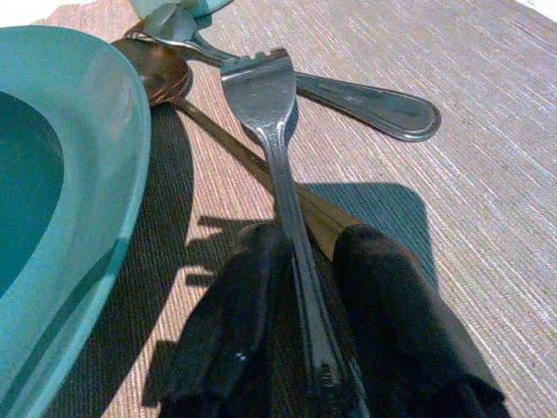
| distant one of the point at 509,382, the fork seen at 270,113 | the fork seen at 270,113 |
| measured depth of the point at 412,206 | 11.8 cm |
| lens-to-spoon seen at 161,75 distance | 16.6 cm |
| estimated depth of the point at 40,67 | 15.2 cm |
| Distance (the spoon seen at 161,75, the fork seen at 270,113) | 6.8 cm |
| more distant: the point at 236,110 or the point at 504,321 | the point at 236,110 |
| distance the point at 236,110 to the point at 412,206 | 7.2 cm |
